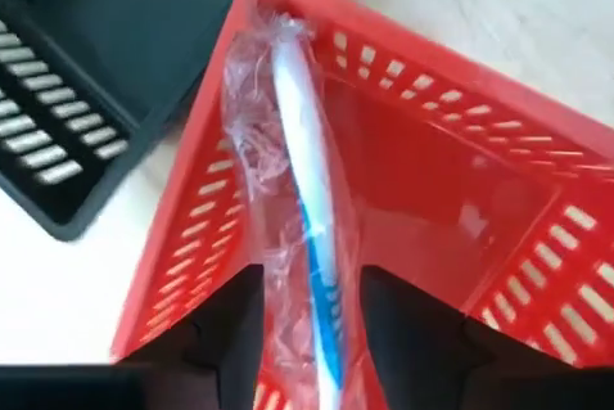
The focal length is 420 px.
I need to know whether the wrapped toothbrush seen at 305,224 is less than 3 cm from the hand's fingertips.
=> yes
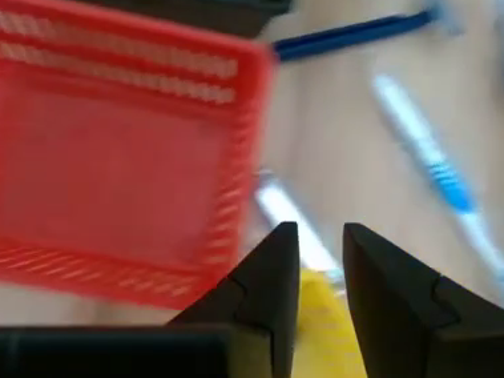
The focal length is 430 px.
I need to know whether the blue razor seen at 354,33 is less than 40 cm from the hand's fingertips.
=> yes
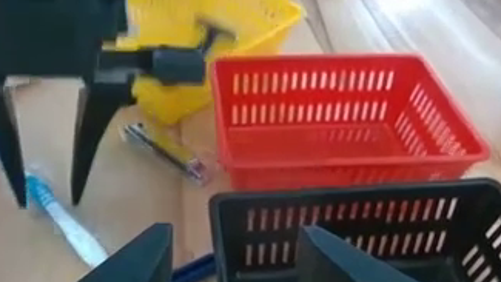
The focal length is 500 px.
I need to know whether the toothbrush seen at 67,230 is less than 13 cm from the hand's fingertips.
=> no
